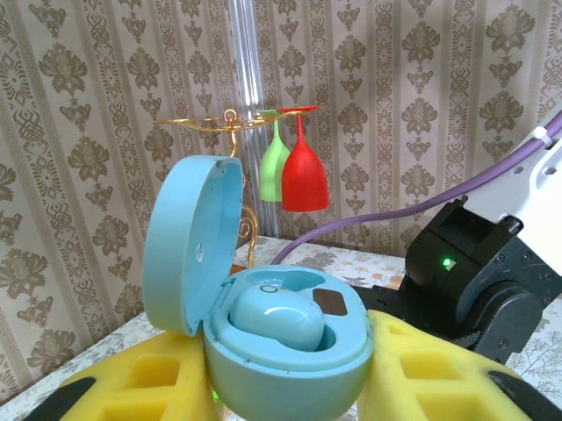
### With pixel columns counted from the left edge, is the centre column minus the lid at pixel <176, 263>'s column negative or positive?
positive

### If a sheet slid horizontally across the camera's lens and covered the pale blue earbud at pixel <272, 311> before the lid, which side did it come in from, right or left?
right

